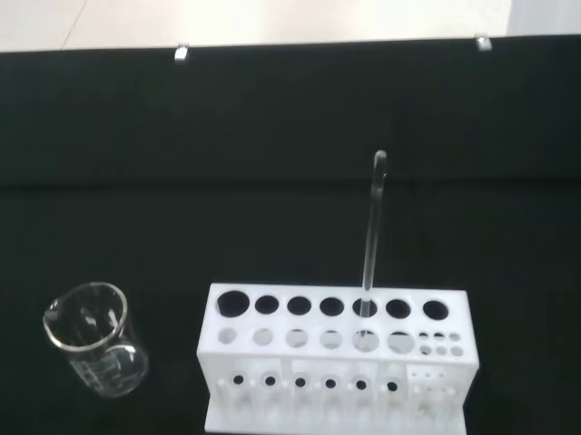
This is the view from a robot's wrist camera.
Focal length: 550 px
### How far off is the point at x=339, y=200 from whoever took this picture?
roughly 69 centimeters

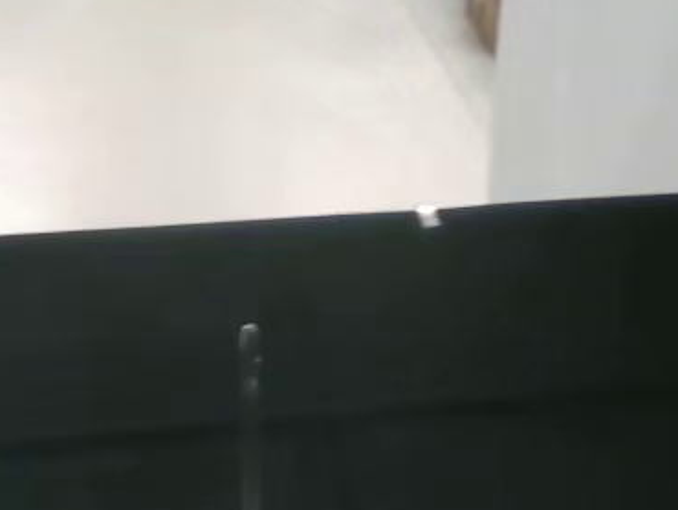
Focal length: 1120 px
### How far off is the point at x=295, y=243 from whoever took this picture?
roughly 116 centimeters

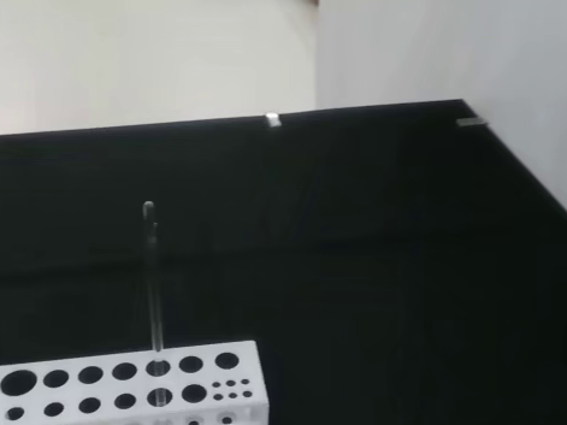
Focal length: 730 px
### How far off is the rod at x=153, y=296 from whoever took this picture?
roughly 59 centimeters

